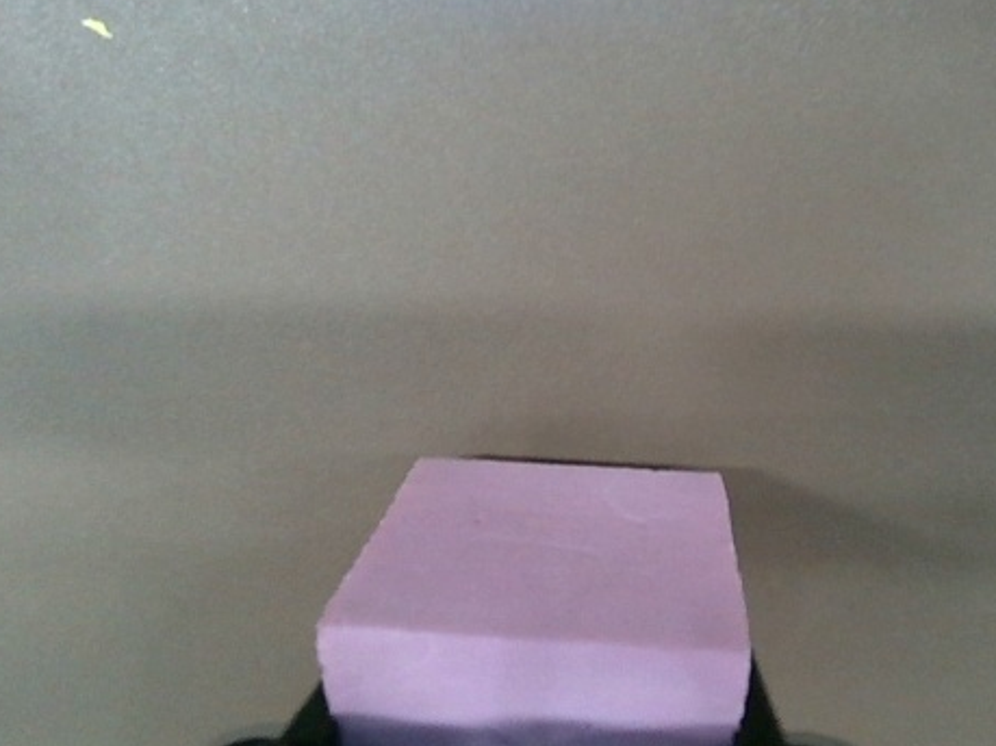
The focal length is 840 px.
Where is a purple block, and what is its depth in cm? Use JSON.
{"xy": [534, 632], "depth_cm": 12.0}
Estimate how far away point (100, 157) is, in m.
0.168
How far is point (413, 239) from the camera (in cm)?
17.0
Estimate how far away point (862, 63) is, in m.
0.159
